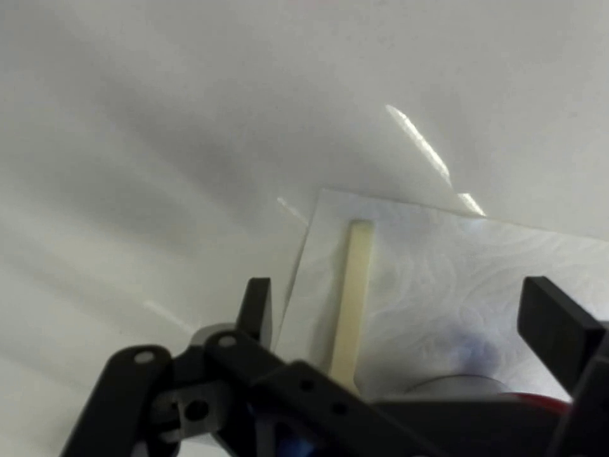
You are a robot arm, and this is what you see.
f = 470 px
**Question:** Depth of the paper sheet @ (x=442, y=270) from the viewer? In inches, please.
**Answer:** Roughly 7.8 inches.

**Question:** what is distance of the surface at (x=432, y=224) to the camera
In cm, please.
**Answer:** Depth: 18.3 centimetres.

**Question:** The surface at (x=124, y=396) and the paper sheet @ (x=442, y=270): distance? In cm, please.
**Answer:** 14.2 centimetres

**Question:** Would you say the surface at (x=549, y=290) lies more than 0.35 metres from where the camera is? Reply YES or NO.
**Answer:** NO

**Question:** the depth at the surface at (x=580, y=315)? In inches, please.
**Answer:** 5.0 inches or so.

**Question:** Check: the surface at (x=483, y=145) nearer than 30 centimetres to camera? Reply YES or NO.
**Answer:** YES

